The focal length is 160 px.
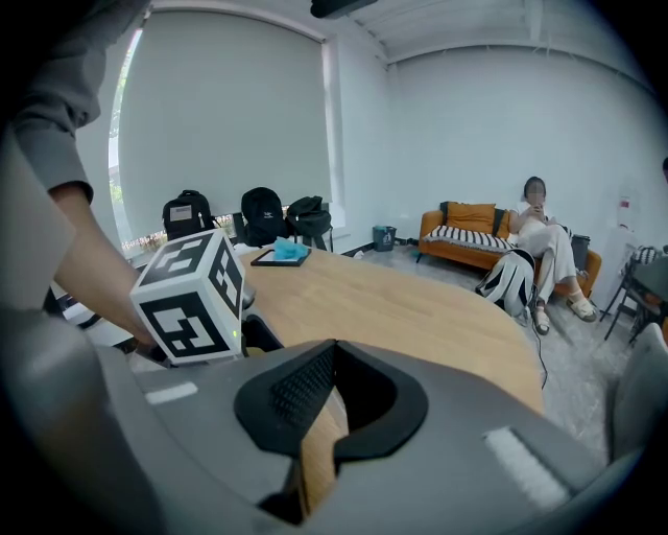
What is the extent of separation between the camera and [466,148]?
125.1 cm

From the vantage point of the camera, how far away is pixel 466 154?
128.0 cm

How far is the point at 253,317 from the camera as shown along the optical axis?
0.601ft

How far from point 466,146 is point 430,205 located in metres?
0.85

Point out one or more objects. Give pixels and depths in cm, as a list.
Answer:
- sofa (475, 226): 131.6 cm

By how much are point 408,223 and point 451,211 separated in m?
0.67

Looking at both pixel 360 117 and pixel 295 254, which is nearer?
pixel 295 254

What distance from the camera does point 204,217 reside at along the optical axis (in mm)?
744

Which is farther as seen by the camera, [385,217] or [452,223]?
[385,217]

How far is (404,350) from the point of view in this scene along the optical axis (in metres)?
0.22

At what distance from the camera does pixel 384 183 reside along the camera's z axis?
1.86m

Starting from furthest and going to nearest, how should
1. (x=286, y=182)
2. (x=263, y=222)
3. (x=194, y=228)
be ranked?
(x=286, y=182) → (x=263, y=222) → (x=194, y=228)

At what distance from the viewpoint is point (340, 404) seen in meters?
0.15

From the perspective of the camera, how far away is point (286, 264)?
541 millimetres

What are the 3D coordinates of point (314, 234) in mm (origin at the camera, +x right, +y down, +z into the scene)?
(-190, -226, 1250)

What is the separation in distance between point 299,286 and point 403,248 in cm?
198.9

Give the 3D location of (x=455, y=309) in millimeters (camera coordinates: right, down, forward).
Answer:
(259, 105, 290)

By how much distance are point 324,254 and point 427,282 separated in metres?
0.40
